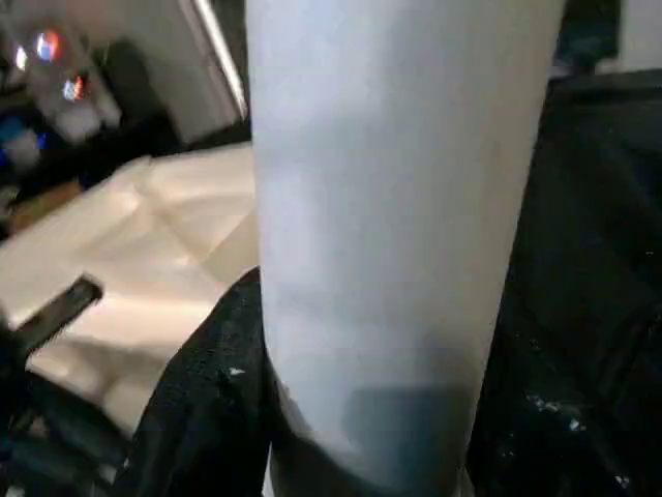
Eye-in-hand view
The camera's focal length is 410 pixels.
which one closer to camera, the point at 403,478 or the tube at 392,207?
The tube at 392,207 is nearer the lens.
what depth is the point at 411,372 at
61 mm.
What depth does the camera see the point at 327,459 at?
71 mm.
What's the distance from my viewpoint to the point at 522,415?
64 mm or so.
